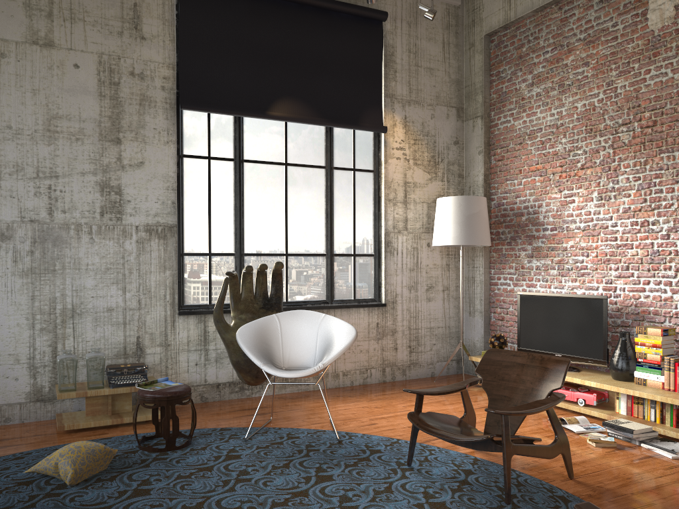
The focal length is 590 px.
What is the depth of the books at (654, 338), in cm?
527.8
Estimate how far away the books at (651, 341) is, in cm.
528.1
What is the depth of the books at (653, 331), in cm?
528.4
